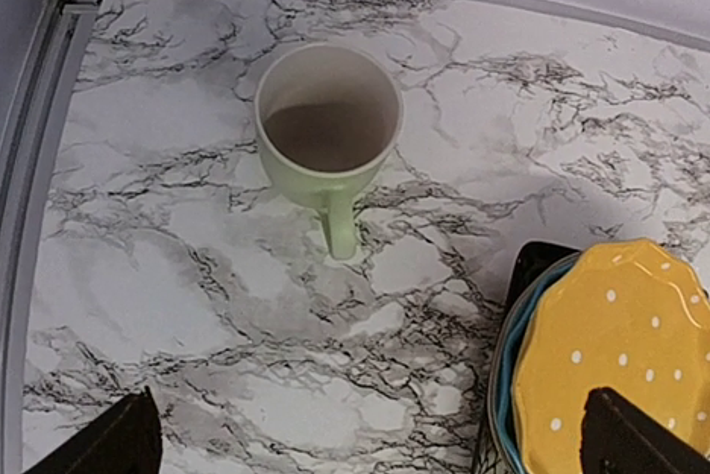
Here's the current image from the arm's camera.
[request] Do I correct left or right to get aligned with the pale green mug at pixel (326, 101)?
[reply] left
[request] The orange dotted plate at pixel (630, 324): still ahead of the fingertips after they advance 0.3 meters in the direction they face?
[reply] no
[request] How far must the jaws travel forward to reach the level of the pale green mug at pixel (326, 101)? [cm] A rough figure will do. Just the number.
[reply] 25
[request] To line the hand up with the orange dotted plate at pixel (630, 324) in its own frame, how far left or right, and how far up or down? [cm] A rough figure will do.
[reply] right: 18 and down: 14
